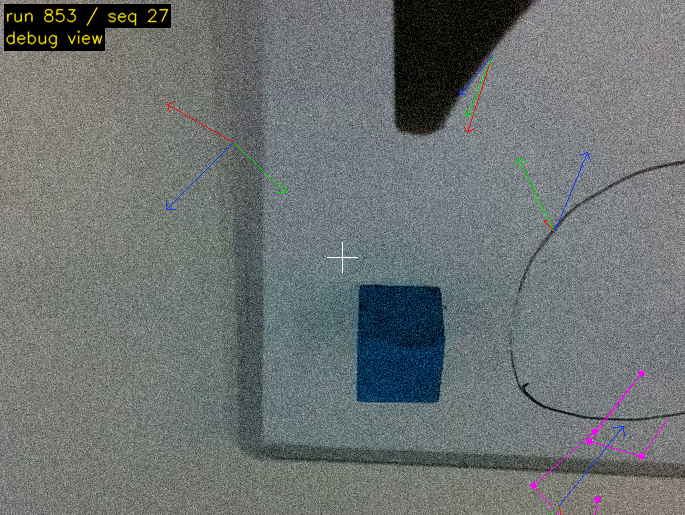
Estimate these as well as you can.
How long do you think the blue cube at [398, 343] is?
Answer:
6.7 cm
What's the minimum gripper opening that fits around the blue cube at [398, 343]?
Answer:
4.8 cm
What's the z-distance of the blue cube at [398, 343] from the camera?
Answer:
43.8 cm
